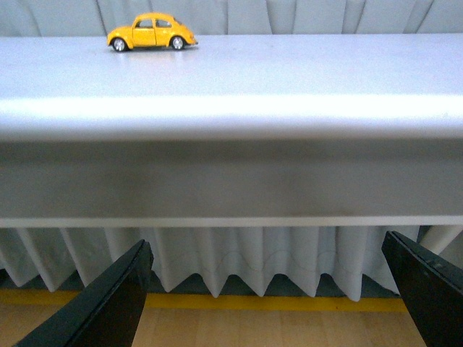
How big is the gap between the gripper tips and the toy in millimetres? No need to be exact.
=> 366
